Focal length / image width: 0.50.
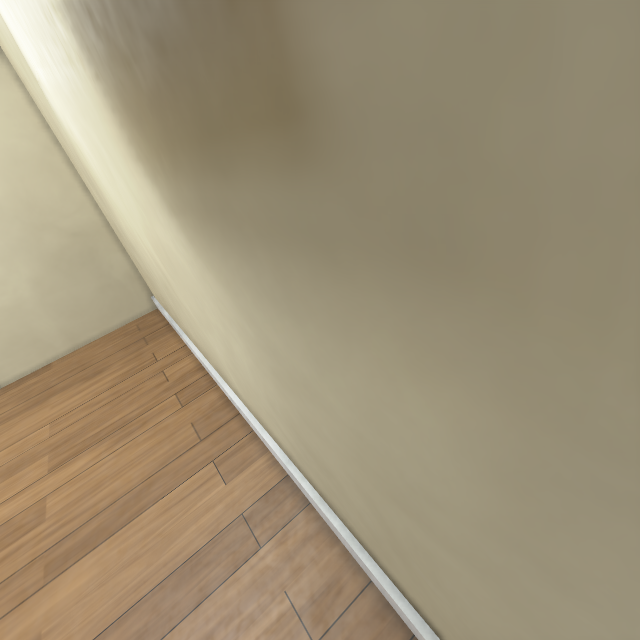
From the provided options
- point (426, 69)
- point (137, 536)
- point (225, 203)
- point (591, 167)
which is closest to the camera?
point (591, 167)

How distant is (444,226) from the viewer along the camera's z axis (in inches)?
5.80

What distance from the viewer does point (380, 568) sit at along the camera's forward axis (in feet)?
2.419

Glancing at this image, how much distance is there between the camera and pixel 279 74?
0.180 meters

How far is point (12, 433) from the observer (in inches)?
66.98

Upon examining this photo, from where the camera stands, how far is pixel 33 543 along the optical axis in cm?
113.9

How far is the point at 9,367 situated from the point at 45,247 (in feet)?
2.638

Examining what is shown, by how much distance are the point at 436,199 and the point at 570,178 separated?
50 mm

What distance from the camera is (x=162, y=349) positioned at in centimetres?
200.6

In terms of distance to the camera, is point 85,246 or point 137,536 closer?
point 137,536

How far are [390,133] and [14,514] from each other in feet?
5.963

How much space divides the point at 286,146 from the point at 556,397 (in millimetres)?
199

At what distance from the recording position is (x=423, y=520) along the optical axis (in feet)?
1.205

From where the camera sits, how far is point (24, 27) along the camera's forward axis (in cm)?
78.3

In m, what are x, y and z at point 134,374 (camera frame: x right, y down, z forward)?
(-1.024, 0.301, 1.858)

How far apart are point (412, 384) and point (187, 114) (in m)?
0.303

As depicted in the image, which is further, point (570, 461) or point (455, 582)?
point (455, 582)

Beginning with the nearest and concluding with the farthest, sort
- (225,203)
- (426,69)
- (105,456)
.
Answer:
(426,69)
(225,203)
(105,456)

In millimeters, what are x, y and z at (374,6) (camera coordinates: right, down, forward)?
(20, -114, 122)

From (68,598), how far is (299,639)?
27.83 inches

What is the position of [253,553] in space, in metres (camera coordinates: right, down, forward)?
(-0.183, 0.644, 0.928)

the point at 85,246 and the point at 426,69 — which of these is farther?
the point at 85,246

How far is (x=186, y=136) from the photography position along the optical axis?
33.3cm
